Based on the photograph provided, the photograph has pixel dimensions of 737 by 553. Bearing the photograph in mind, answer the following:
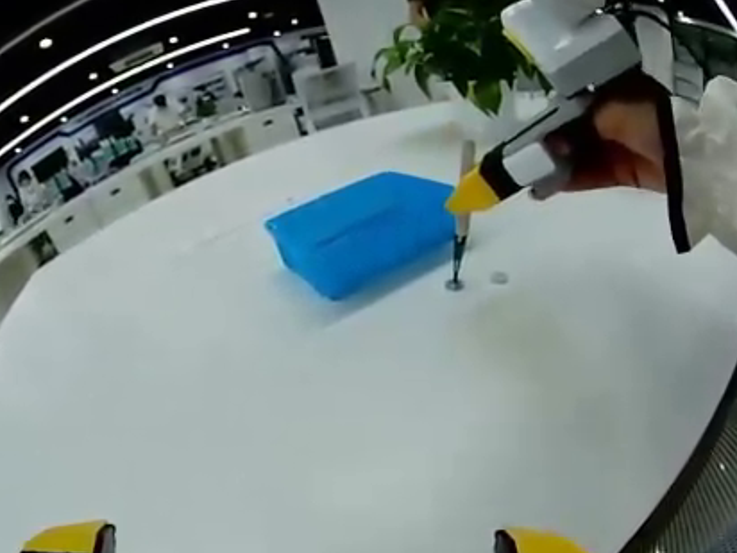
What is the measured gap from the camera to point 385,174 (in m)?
0.447

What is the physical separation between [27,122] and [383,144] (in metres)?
5.969

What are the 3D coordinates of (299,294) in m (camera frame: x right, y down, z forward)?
(-0.064, 0.017, 0.351)

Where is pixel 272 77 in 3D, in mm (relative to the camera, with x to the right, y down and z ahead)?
(-785, -1863, 3070)

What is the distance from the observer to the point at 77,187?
4063 mm

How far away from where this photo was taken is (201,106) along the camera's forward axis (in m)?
4.630

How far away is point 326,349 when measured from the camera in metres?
0.279

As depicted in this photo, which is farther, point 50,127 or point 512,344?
point 50,127

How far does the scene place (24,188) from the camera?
362.8cm

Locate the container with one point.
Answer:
[360,231]

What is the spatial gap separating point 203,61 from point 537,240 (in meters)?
5.725

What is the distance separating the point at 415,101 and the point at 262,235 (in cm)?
279.4

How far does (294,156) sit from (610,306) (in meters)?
0.788

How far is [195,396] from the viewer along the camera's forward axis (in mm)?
259

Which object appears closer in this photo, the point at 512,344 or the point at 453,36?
the point at 512,344

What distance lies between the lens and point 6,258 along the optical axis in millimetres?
2222

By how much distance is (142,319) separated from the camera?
38.2 cm

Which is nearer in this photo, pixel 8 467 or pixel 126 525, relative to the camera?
pixel 126 525
